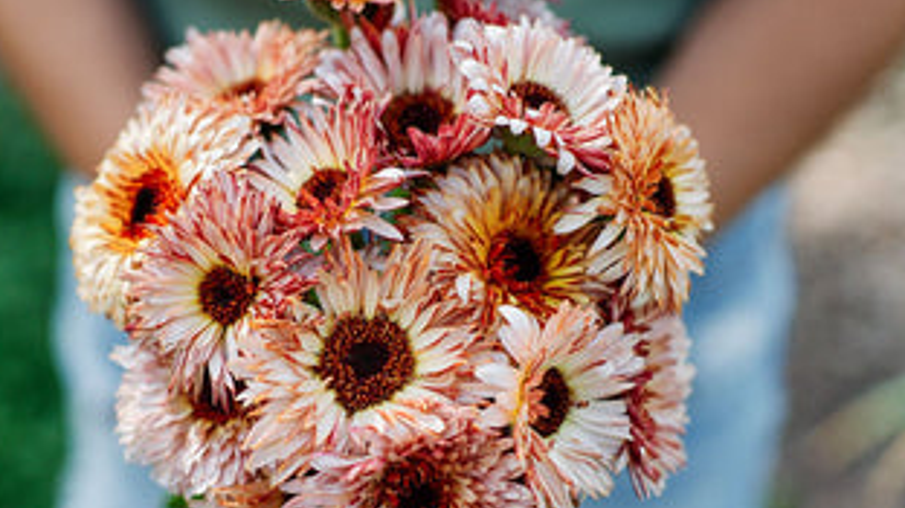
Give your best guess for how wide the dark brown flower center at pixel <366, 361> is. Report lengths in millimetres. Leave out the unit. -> 25
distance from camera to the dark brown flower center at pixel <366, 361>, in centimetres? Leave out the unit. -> 51
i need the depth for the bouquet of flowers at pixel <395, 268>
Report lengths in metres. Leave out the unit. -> 0.51
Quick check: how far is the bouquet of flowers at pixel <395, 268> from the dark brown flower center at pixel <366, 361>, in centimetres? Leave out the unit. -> 3
